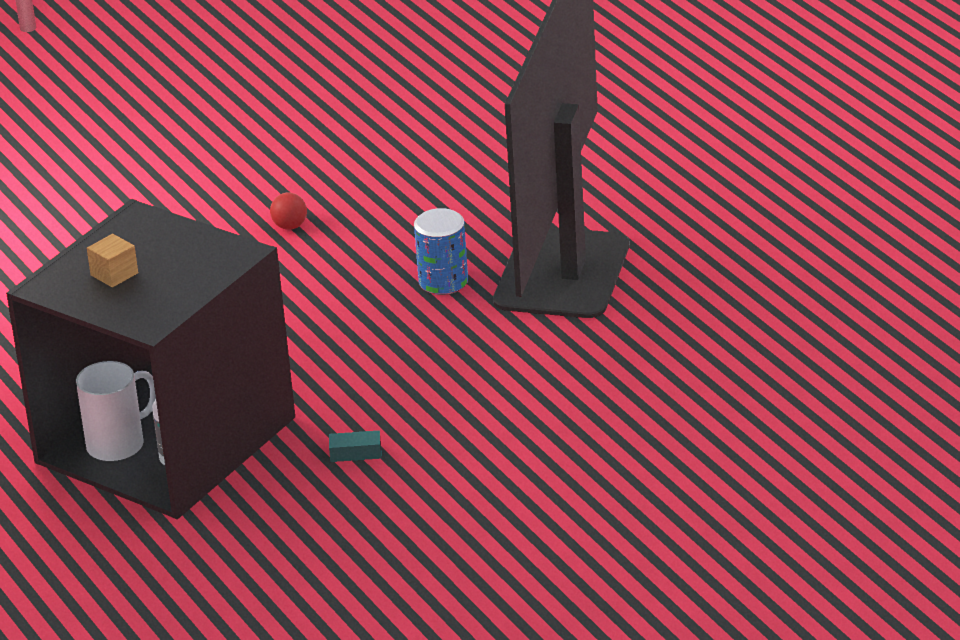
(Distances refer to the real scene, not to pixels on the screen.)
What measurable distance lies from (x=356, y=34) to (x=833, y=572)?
1.623m

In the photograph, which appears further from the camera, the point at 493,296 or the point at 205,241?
the point at 493,296

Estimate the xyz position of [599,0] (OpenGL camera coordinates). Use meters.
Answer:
(0.203, 0.543, -5.508)

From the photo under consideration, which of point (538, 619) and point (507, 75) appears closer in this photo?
point (538, 619)

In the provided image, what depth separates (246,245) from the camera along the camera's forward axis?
4413 millimetres

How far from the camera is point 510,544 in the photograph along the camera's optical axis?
4.305 metres

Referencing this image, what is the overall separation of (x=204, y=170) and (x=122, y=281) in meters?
0.795

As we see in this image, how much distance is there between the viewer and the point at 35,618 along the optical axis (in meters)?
4.233

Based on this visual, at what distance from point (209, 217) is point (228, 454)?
0.663 metres

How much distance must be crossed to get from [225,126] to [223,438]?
0.937 meters

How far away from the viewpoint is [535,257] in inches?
181.82

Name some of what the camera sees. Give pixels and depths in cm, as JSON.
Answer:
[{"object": "block", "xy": [112, 260], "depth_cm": 432.6}, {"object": "ball", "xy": [288, 211], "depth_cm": 493.3}]

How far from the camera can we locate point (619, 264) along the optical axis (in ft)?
15.822

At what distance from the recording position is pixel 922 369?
4578 mm

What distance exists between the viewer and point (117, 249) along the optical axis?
4.339 metres

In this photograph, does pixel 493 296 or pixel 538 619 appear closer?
pixel 538 619

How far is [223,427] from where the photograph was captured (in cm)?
442.0

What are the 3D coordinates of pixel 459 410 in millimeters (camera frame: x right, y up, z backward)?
(-29, -127, -4559)
